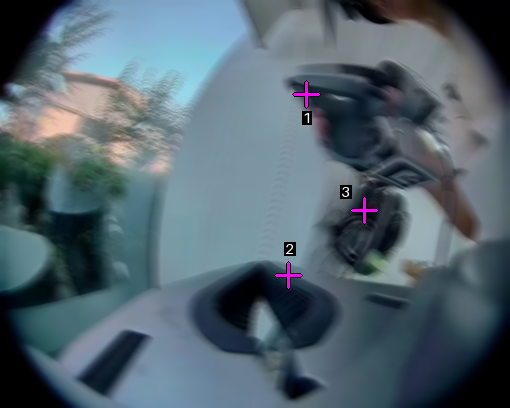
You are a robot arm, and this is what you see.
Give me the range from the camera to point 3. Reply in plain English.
Relative to the camera, point 3 sits at a depth of 15.9 in.
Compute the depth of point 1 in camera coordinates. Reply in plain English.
Point 1 lies at roughly 4.1 in from the camera.
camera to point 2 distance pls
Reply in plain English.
In camera coordinates, point 2 has a depth of 2.3 in.
